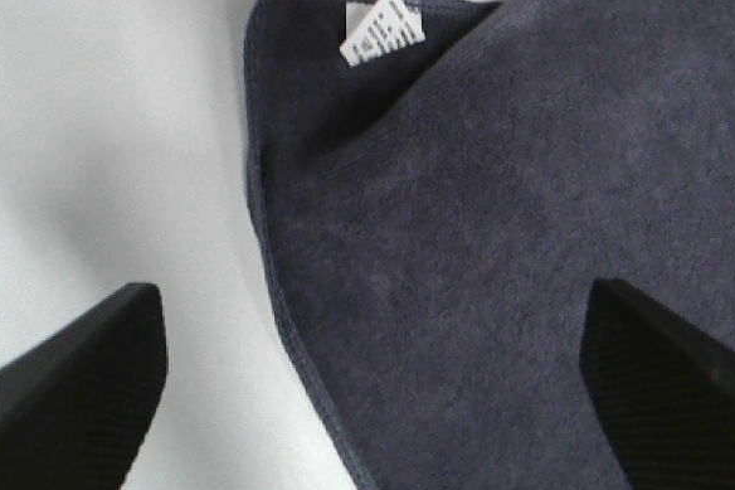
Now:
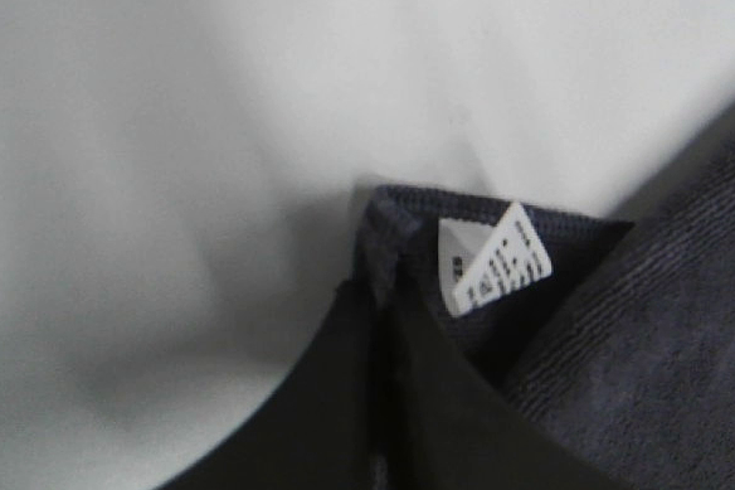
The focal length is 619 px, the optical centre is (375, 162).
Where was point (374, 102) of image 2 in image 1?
out of view
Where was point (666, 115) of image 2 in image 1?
out of view
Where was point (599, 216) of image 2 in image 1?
out of view
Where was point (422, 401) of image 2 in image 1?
on the gripper
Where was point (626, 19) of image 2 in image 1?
out of view
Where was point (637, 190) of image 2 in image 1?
out of view
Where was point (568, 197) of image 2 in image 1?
out of view
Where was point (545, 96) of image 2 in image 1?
out of view
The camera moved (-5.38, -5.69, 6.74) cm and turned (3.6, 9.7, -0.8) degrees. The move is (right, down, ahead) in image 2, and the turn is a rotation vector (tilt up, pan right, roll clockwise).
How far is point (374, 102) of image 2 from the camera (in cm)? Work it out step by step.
Same point in image 1: out of view, so can't triangulate
Estimated depth: about 13.0 cm
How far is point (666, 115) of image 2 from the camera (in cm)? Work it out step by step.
Same point in image 1: out of view, so can't triangulate
Estimated depth: about 16.3 cm
